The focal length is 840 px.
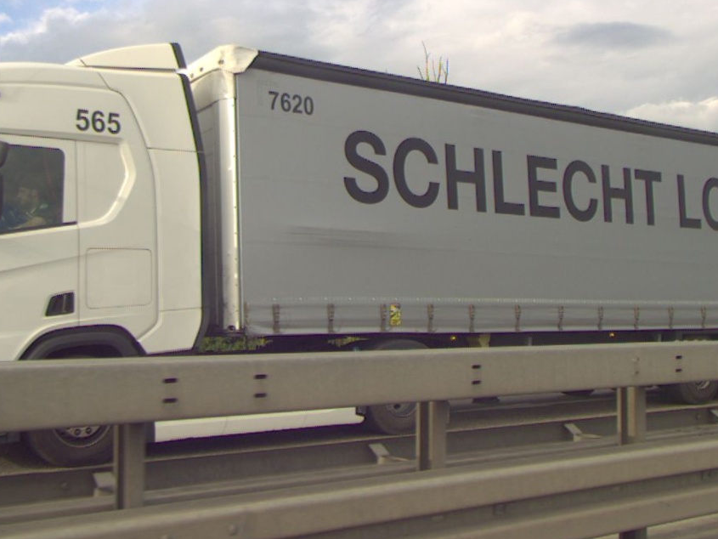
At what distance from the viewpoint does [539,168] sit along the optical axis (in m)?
11.2

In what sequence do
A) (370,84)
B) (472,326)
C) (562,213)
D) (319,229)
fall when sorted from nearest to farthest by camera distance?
(319,229), (370,84), (472,326), (562,213)

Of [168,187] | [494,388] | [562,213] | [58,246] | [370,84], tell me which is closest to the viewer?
[494,388]

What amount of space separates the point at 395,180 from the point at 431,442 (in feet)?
9.11

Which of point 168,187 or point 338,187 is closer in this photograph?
point 168,187

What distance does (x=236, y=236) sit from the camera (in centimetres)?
837

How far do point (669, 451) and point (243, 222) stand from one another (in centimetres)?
538

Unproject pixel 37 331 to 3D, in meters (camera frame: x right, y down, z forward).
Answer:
(-2.83, 0.53, 7.09)

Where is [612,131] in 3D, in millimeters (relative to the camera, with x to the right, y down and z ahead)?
(3497, -1864, 12309)

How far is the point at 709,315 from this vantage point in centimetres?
1338

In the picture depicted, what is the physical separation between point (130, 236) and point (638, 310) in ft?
25.2

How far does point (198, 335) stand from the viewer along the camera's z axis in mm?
8004

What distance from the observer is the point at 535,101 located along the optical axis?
11.2m

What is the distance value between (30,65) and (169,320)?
2611mm

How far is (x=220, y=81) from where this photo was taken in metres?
8.48

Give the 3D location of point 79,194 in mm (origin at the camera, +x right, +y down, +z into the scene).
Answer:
(-2566, -668, 7427)

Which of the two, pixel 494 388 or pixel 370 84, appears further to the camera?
pixel 370 84

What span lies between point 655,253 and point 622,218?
83 centimetres

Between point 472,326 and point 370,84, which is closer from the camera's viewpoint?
point 370,84

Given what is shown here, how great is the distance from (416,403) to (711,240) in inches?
448

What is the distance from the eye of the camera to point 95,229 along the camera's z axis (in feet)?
24.5

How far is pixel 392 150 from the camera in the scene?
9.65 metres

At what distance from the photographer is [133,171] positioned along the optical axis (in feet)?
25.5
